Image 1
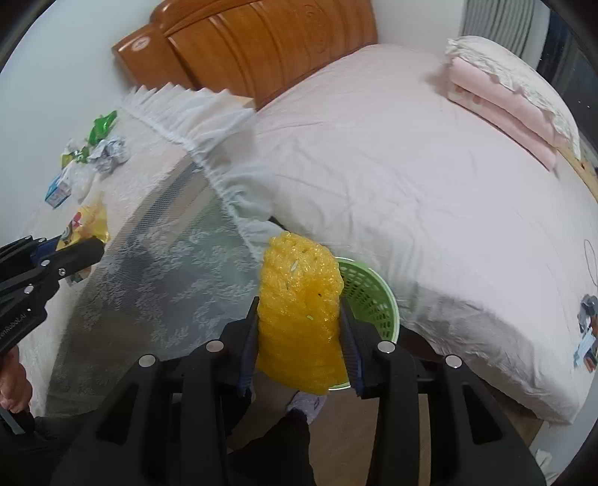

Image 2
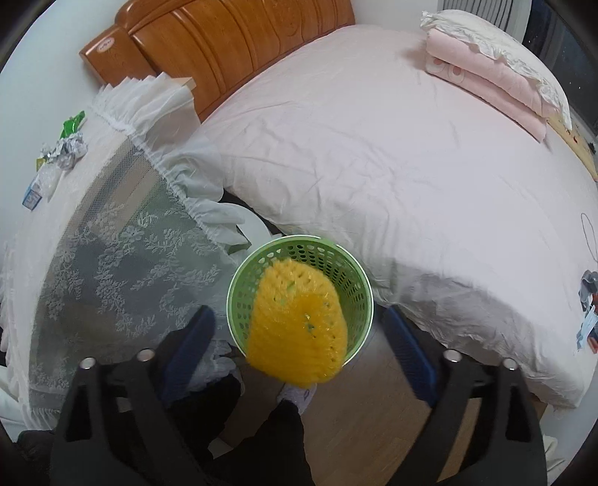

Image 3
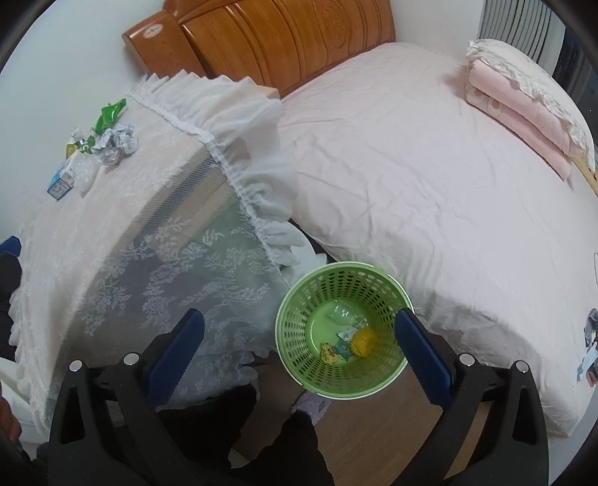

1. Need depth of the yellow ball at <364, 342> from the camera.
approximately 56.5 cm
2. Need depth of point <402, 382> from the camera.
approximately 77.7 cm
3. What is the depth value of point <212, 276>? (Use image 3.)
approximately 33.3 cm
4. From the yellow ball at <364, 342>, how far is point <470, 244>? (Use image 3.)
approximately 37.3 cm
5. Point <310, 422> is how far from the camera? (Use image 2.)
approximately 75.2 cm
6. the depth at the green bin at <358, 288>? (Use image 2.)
approximately 42.7 cm
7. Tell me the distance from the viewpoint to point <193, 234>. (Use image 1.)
approximately 29.8 cm
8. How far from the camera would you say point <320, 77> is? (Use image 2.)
approximately 67.5 cm
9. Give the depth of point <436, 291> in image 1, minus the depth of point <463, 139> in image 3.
-13.1 cm
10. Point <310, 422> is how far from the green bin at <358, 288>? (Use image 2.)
approximately 73.2 cm
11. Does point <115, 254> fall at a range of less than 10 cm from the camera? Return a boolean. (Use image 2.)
false
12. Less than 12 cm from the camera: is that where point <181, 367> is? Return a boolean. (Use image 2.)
true
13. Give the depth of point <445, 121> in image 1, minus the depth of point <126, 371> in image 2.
59.0 cm
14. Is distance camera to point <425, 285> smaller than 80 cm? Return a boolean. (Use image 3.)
true
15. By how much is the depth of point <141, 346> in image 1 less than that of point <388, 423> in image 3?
41.3 cm
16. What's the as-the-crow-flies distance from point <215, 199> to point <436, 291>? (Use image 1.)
approximately 47.4 cm
